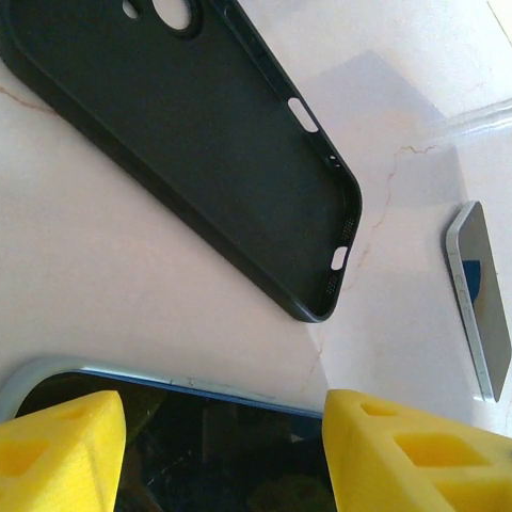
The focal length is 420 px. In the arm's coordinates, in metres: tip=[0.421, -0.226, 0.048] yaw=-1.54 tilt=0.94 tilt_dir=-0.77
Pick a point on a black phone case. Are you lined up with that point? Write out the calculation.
Black phone case: pixel (193, 139)
Going straight down, the gripper lands at: (153, 397)
Offset right in the picture ≈ 0.014 m
Offset up in the picture ≈ 0.077 m
Picture right, in the arm's axes = (cos(yaw), sin(yaw)) = (cos(-1.54), sin(-1.54)) = (0.031, -1.000)
Picture up, in the arm's axes = (-sin(yaw), cos(yaw)) = (1.000, 0.031)
Move = offset right × picture right + offset up × picture up = 0.014 × (0.031, -1.000) + 0.077 × (1.000, 0.031) = (0.077, -0.012) m
Goal = tip + move = (0.421, -0.226) + (0.077, -0.012) = (0.498, -0.238) m
Length of the move = √(0.077² + (-0.012)²) = 0.078 m
Lined up (within 0.02 m)? 0.078 ≥ 0.02, so no
